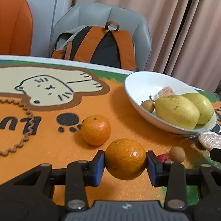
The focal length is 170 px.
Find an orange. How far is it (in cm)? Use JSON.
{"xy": [125, 159], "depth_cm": 12.9}
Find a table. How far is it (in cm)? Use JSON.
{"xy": [2, 177], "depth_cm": 14.9}
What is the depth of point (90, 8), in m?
0.702
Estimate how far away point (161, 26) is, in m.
1.367
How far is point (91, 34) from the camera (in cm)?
65.1
